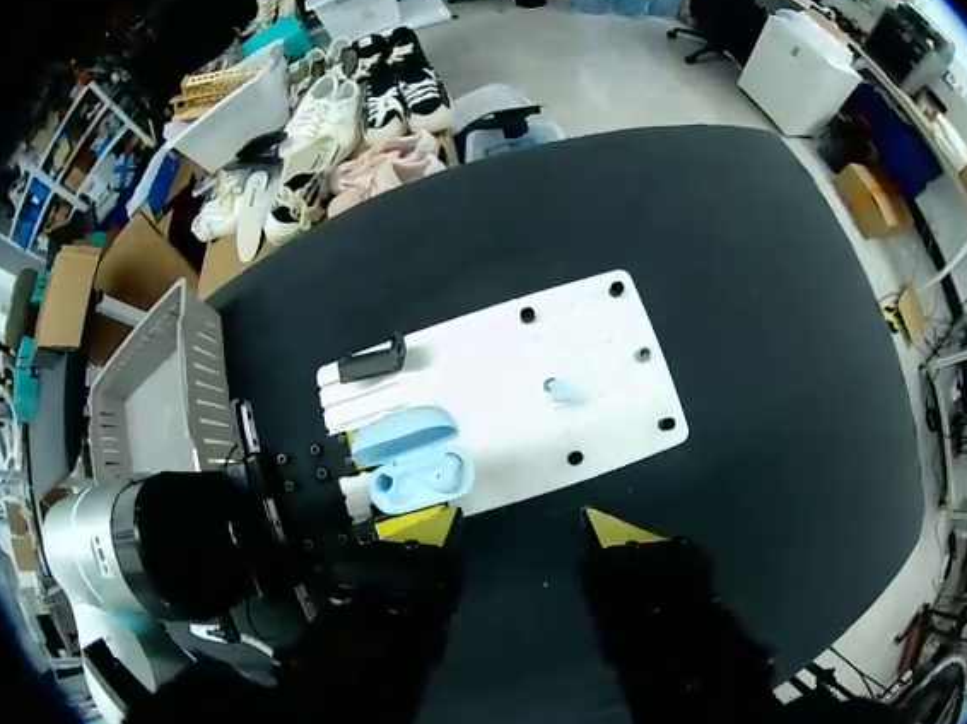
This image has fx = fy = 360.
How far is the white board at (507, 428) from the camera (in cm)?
29.4
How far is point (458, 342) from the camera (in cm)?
29.6
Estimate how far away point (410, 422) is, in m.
0.14
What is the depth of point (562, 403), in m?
0.28
